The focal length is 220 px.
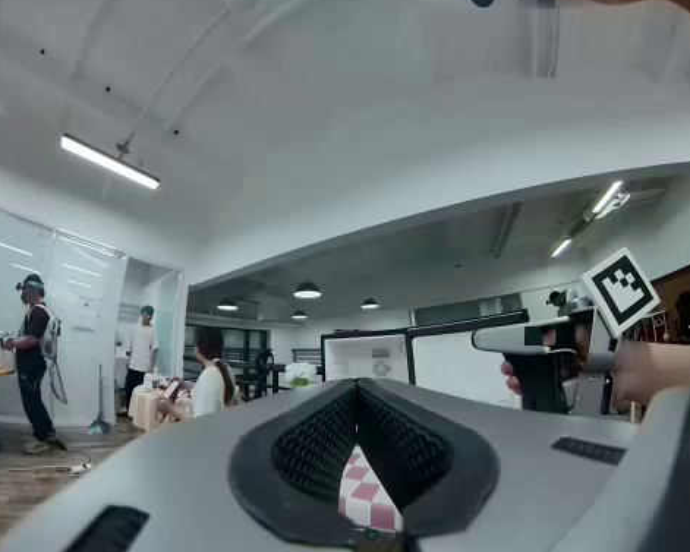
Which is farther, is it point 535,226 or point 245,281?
point 245,281

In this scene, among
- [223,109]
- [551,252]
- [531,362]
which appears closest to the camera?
[531,362]

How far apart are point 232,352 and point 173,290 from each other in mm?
2626

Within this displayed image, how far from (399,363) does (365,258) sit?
12.147 ft

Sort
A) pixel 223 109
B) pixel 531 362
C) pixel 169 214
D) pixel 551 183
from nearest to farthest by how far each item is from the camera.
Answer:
pixel 531 362, pixel 551 183, pixel 223 109, pixel 169 214

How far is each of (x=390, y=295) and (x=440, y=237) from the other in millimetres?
1719

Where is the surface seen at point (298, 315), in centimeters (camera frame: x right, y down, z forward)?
(-109.9, 92.7, 509.8)

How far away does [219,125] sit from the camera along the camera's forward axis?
2319mm

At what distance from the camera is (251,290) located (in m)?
5.426

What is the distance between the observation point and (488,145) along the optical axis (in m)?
1.541

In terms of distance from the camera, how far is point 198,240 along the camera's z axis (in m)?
3.480

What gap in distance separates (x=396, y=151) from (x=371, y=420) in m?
2.352

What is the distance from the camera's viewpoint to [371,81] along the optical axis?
1.996 m

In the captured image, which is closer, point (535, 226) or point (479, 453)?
point (479, 453)

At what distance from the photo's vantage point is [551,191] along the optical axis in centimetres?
132.2

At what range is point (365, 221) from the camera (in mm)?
1958

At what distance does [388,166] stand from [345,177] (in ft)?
1.594

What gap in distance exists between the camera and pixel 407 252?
14.375 feet

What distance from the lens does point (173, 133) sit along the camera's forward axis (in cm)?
224.1

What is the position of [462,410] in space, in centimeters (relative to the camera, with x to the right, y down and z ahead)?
(4.2, 4.9, 6.7)

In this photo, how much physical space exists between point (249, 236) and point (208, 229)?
132.4 centimetres

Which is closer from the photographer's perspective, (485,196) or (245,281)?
(485,196)

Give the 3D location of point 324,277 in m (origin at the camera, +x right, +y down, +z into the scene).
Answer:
(-0.497, 0.037, 5.321)
